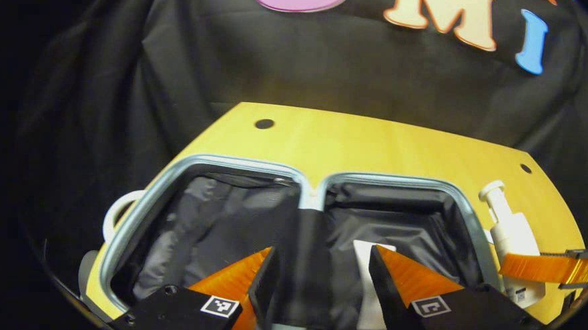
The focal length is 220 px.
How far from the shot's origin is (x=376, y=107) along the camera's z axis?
0.576m

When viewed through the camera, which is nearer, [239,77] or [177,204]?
[177,204]

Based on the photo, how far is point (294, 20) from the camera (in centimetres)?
44.6

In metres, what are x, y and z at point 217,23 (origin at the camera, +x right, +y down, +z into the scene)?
(-0.257, -0.481, 0.482)

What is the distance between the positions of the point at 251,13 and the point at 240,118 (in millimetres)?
358

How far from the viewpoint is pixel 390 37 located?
419mm

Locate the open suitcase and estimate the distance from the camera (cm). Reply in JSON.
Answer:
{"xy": [468, 212], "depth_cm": 21.1}

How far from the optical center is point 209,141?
0.495 metres

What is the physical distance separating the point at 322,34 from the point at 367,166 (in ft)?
1.331

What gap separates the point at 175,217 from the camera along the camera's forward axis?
0.885 ft

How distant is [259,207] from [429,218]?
260 millimetres

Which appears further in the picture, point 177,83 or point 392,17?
point 177,83

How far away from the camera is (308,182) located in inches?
11.16

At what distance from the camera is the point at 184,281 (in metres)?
0.191

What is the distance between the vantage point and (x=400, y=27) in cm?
38.7

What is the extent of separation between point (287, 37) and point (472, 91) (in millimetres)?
583

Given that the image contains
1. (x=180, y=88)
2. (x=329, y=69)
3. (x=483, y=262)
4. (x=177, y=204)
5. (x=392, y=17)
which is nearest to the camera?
(x=483, y=262)

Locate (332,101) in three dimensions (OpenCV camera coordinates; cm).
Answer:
(11.1, -21.5, 60.2)
